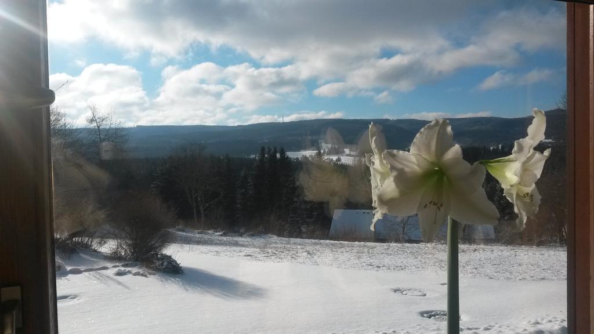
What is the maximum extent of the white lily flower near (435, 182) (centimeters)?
17.0 centimetres
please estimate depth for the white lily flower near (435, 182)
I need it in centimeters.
76.5 centimetres
